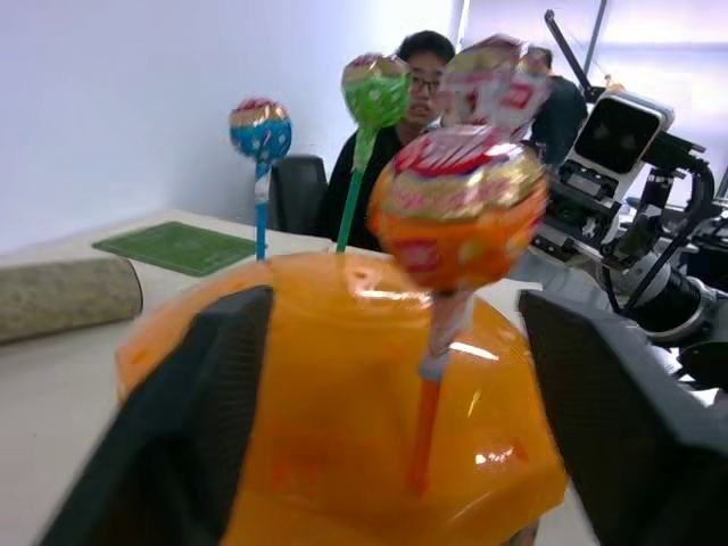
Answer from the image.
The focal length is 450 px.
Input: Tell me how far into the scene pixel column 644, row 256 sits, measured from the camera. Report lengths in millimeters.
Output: 311 mm
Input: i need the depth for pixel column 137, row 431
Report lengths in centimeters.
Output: 6.2 cm
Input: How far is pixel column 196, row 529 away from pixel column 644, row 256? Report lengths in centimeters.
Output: 33.1 cm
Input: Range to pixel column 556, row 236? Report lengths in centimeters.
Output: 31.7 cm
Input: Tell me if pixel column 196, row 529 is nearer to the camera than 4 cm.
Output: no
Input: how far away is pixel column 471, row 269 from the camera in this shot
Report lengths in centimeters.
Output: 9.1 cm
